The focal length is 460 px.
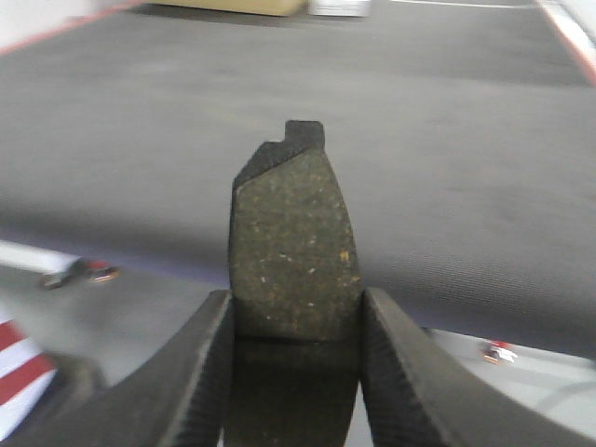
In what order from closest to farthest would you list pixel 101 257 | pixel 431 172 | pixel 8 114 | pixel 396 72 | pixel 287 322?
pixel 287 322 < pixel 101 257 < pixel 431 172 < pixel 8 114 < pixel 396 72

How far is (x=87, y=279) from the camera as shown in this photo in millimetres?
1640

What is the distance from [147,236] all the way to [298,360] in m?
0.413

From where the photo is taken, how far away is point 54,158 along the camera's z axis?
62.1 centimetres

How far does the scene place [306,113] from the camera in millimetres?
727

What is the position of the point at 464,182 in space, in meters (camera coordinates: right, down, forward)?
(0.203, -0.032, 0.560)

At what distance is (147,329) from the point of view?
1.462 metres

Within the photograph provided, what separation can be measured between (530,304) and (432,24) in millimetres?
959

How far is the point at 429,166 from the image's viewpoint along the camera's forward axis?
23.36 inches

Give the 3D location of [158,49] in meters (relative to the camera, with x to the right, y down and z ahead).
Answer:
(-0.297, -0.344, 0.995)

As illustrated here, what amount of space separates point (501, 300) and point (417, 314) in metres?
0.076

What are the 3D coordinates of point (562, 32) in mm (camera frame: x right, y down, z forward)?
(645, -432, 1125)

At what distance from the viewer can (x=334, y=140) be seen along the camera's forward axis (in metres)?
0.650

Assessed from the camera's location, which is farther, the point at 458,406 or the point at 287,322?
the point at 287,322

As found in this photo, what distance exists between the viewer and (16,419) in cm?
104.6

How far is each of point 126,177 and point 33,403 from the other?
0.835 metres

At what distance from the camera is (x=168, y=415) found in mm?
66

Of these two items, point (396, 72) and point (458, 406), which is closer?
point (458, 406)

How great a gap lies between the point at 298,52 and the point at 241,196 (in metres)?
0.923

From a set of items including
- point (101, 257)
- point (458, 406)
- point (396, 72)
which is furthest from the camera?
point (396, 72)

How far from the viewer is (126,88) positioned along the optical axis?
2.675 ft

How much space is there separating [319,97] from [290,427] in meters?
0.712

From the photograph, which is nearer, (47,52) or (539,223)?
(539,223)
